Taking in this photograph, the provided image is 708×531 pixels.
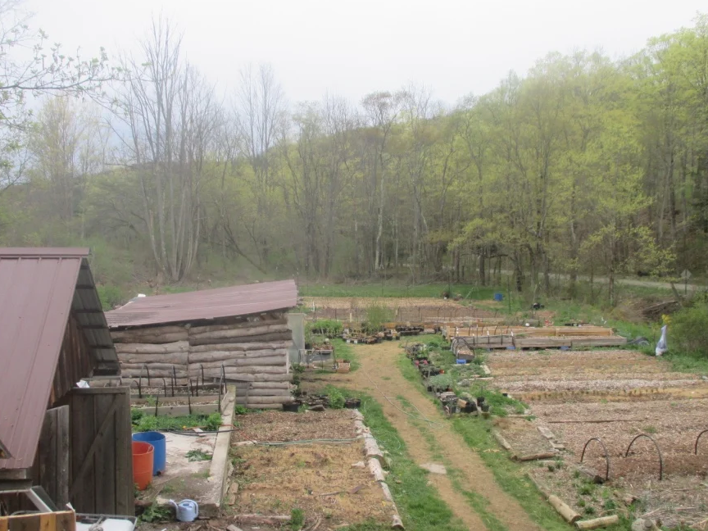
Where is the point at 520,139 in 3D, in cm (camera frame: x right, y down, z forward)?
(990, -746, 3431)

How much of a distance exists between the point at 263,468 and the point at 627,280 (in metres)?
33.0

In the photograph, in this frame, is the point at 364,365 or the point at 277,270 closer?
the point at 364,365

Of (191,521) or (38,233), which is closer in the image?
(191,521)

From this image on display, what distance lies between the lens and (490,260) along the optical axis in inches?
1968

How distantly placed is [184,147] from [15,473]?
40.1 metres

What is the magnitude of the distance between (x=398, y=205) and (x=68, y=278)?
4104 cm

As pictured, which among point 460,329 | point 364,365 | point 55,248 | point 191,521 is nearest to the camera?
point 55,248

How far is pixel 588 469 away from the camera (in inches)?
372

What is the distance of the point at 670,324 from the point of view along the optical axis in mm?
20428

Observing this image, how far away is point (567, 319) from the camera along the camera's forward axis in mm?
25698

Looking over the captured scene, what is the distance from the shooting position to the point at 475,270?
46975 millimetres

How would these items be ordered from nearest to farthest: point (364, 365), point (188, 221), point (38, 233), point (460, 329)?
point (364, 365) → point (460, 329) → point (38, 233) → point (188, 221)

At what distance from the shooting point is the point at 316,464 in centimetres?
940

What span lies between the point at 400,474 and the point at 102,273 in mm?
32014

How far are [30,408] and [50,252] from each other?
195 cm

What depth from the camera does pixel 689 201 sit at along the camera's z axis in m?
35.2

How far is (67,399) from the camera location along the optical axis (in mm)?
6574

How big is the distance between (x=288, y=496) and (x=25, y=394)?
443 centimetres

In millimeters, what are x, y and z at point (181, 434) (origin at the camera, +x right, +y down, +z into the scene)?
(-2986, 2934, 10100)

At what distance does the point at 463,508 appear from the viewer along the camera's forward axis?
28.1 ft

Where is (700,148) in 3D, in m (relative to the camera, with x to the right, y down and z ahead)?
(18.97, -6.40, 31.38)
